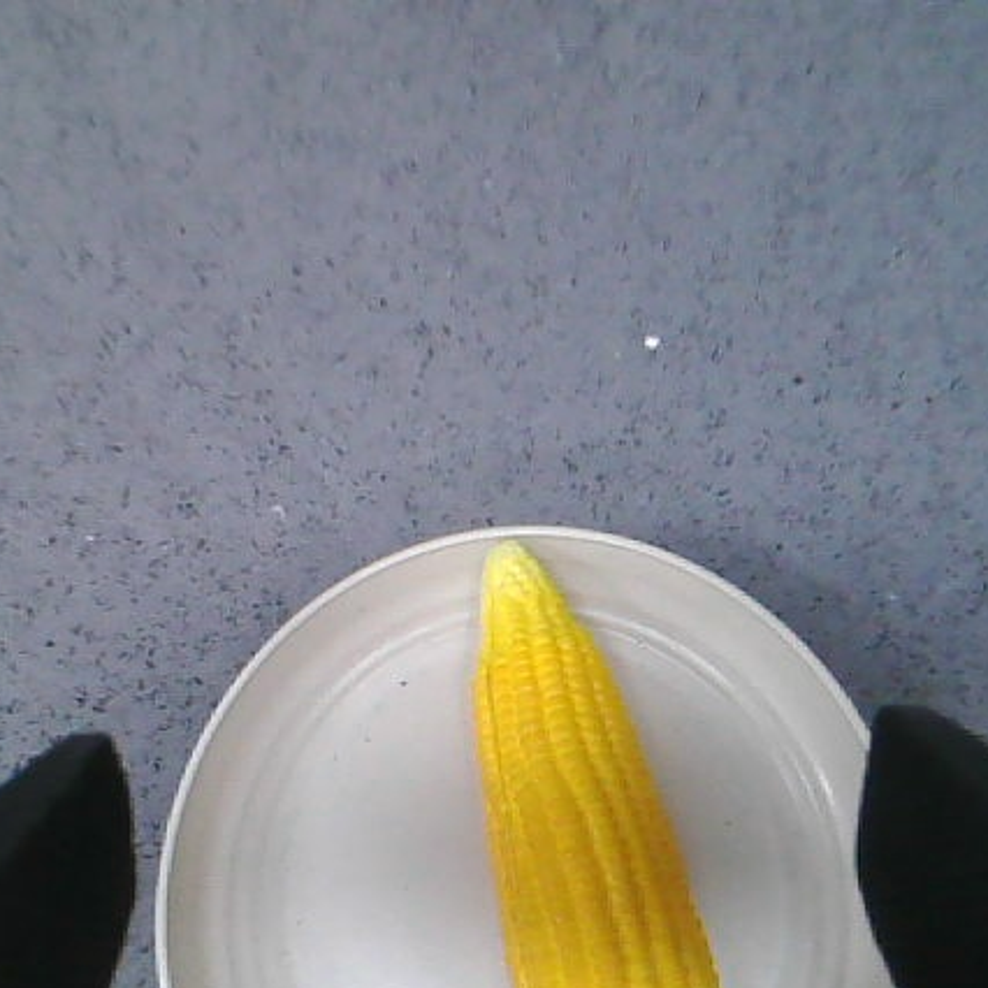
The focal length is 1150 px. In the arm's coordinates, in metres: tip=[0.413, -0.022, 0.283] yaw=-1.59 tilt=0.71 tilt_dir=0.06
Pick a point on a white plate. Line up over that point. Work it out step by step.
White plate: at (330, 952)
Going straight down, the gripper lands at: (523, 858)
Error right in the image ≈ -0.052 m
Error up in the image ≈ -0.022 m
Image right, in the arm's axes = (cos(yaw), sin(yaw)) = (cos(-1.59), sin(-1.59)) = (-0.019, -1.000)
Image up, in the arm's axes = (-sin(yaw), cos(yaw)) = (1.000, -0.019)
Move = error right * image right + error up * image up = -0.052 * (-0.019, -1.000) + (-0.022) * (1.000, -0.019) = (-0.021, 0.052) m
Target = tip + move = (0.413, -0.022) + (-0.021, 0.052) = (0.392, 0.030) m
Distance to move = sqrt((-0.021)^2 + 0.052^2) = 0.056 m
Lined up to begin with (within 0.02 m)? 0.056 >= 0.02, so no
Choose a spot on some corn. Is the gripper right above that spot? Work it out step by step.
Corn: at (615, 979)
Going straight down, the gripper lands at: (523, 858)
Error right in the image ≈ 0.022 m
Error up in the image ≈ -0.027 m
Image right, in the arm's axes = (cos(yaw), sin(yaw)) = (cos(-1.59), sin(-1.59)) = (-0.019, -1.000)
Image up, in the arm's axes = (-sin(yaw), cos(yaw)) = (1.000, -0.019)
Move = error right * image right + error up * image up = 0.022 * (-0.019, -1.000) + (-0.027) * (1.000, -0.019) = (-0.027, -0.021) m
Target = tip + move = (0.413, -0.022) + (-0.027, -0.021) = (0.386, -0.043) m
Distance to move = sqrt((-0.027)^2 + (-0.021)^2) = 0.034 m
Lined up (within 0.02 m)? 0.034 >= 0.02, so no
